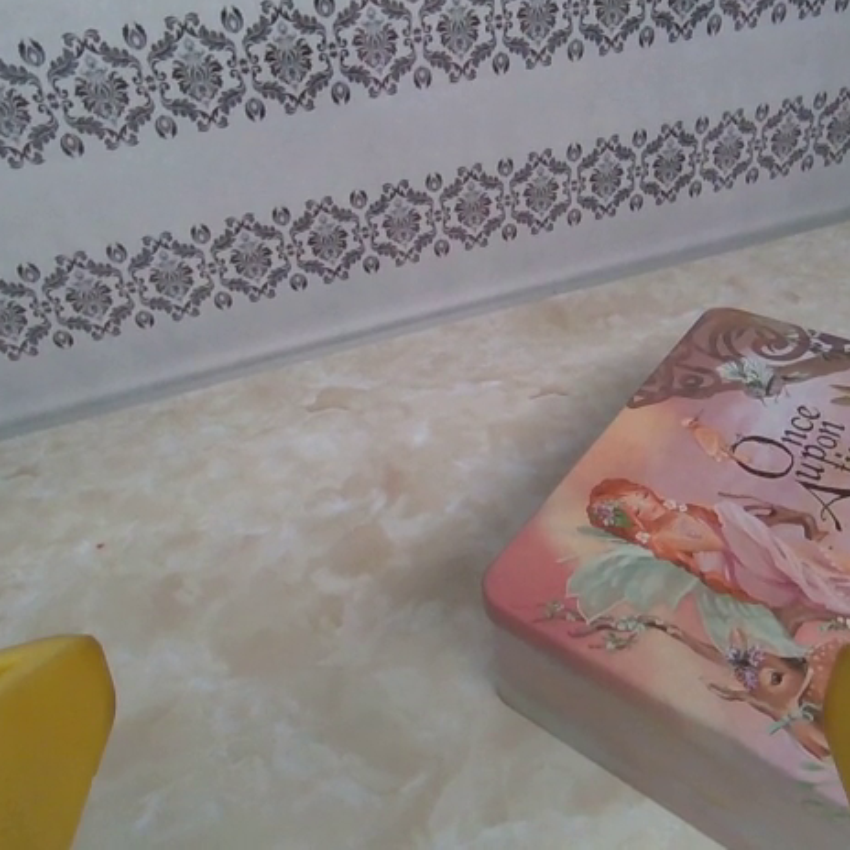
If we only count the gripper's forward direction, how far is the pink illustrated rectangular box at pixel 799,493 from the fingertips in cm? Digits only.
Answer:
19.8
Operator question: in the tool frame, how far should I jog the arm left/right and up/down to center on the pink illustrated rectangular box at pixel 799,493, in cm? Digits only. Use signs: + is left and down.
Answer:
-14.5, 9.5
